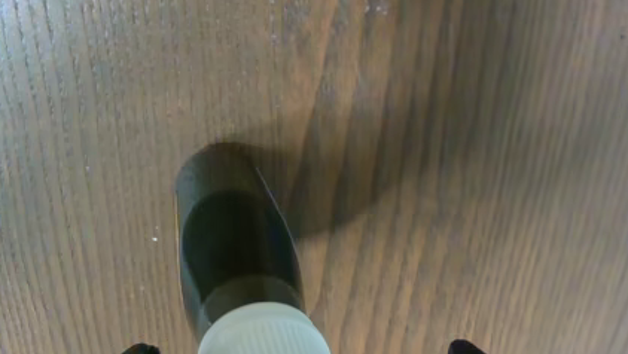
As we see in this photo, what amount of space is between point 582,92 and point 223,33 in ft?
0.53

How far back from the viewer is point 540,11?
0.20 metres

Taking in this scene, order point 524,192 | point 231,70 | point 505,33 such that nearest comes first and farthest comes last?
point 231,70 < point 505,33 < point 524,192

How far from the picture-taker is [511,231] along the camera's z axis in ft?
0.79

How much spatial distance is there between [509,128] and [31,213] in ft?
0.66

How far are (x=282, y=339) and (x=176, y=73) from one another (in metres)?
0.11

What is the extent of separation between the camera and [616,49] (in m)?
0.22

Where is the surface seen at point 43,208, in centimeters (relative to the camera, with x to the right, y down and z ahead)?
(-10.1, 1.2, 17.6)

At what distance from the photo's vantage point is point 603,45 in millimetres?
219

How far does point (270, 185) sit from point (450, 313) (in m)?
0.12

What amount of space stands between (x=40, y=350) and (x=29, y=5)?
137mm

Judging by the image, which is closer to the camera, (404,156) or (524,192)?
(404,156)

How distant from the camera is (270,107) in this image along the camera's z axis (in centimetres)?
18.7

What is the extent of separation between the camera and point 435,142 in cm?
21.2

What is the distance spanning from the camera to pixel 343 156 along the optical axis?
0.20 meters

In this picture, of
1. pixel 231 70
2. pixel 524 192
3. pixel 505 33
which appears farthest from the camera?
pixel 524 192

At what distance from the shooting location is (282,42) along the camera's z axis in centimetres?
18.0

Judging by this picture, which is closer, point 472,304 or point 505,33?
point 505,33

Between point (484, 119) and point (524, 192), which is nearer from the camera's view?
point (484, 119)

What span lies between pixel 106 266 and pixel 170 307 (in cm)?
3.3

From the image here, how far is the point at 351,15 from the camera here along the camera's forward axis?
0.18 meters

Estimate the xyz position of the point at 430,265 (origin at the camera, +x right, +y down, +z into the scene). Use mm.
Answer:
(56, 43, 235)

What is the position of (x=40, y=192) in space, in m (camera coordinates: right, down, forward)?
(-0.101, 0.006, 0.173)
